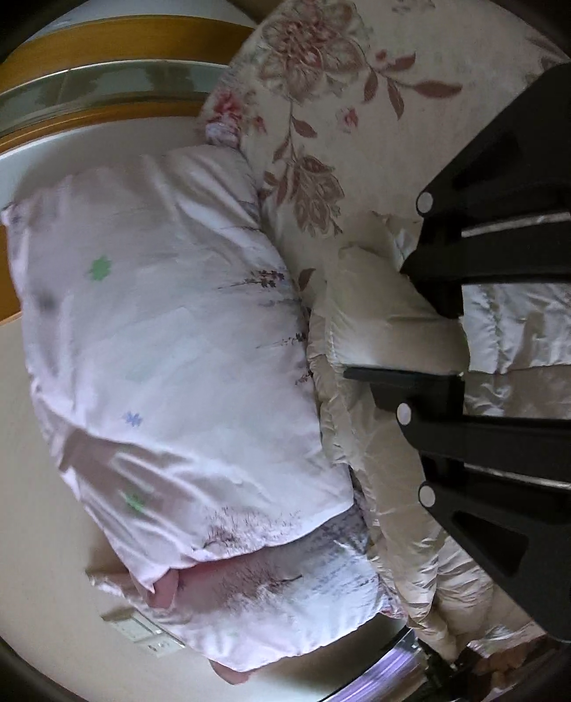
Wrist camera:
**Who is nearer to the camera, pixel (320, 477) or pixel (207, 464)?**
Going with pixel (207, 464).

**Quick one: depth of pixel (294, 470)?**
Pixel (294, 470) sits about 25.7 centimetres away.

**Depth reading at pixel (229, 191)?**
I'd estimate 23.9 centimetres.

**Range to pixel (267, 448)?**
About 24.4 centimetres from the camera.

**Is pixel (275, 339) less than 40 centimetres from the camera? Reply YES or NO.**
YES

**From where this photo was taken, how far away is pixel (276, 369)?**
Close to 24.4 centimetres.

